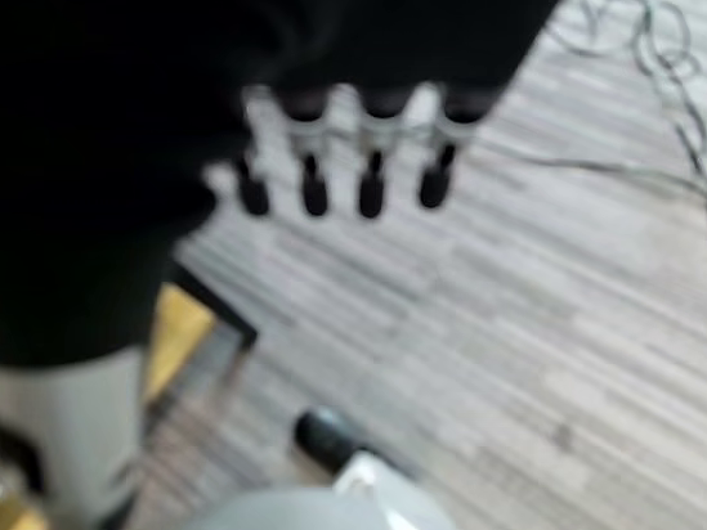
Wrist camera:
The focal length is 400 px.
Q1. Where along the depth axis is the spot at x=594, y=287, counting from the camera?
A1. 68.6 cm

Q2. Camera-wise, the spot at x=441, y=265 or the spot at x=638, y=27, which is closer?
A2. The spot at x=441, y=265

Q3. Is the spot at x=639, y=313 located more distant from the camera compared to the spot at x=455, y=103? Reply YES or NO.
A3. YES

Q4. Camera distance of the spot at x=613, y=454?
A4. 57.3 cm

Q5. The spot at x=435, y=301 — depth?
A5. 68.8 cm

